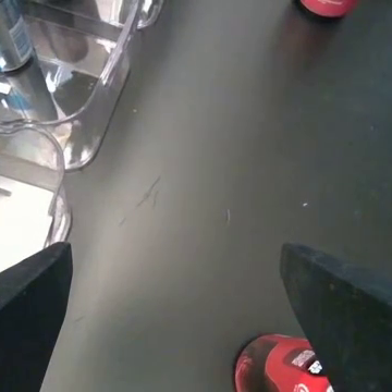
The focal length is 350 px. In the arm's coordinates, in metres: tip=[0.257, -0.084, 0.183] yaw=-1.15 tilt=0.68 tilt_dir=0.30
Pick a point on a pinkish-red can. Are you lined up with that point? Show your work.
Pinkish-red can: pixel (286, 365)
Going straight down, the gripper lands at: (139, 297)
Offset right in the image ≈ 0.076 m
Offset up in the image ≈ -0.043 m
Image right, in the arm's axes = (cos(yaw), sin(yaw)) = (cos(-1.15), sin(-1.15)) = (0.408, -0.913)
Image up, in the arm's axes = (-sin(yaw), cos(yaw)) = (0.913, 0.408)
Move = offset right × image right + offset up × image up = 0.076 × (0.408, -0.913) + (-0.043) × (0.913, 0.408) = (-0.008, -0.087) m
Goal = tip + move = (0.257, -0.084) + (-0.008, -0.087) = (0.249, -0.171) m
Distance to move = √((-0.008)² + (-0.087)²) = 0.087 m
Lined up (within 0.02 m)? 0.087 ≥ 0.02, so no
